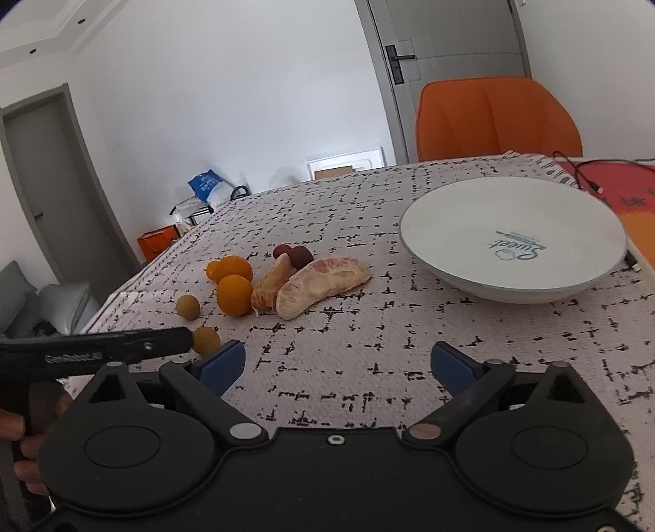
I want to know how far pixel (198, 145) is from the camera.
188.8 centimeters.
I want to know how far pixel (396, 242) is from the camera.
31.0 centimeters.
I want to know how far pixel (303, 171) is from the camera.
186.5 centimeters.
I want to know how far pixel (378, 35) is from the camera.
128.2 centimeters.
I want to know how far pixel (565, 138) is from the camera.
57.3 centimeters.
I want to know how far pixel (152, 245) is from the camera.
232.0 centimeters.
